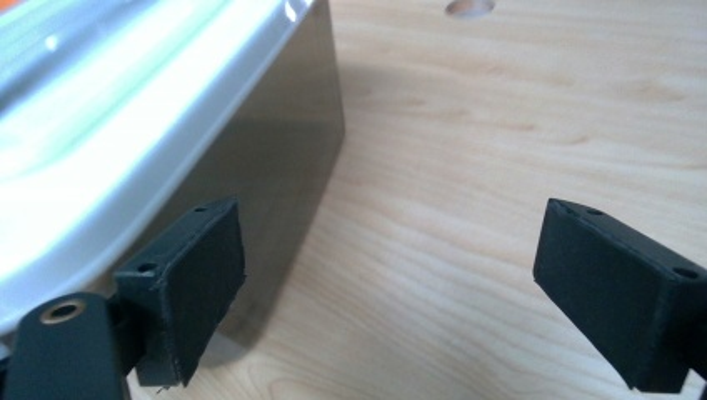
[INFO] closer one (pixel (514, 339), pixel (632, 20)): Pixel (514, 339)
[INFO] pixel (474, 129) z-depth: 263 millimetres
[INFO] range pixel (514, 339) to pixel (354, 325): 78 millimetres
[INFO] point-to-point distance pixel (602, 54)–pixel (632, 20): 60 millimetres
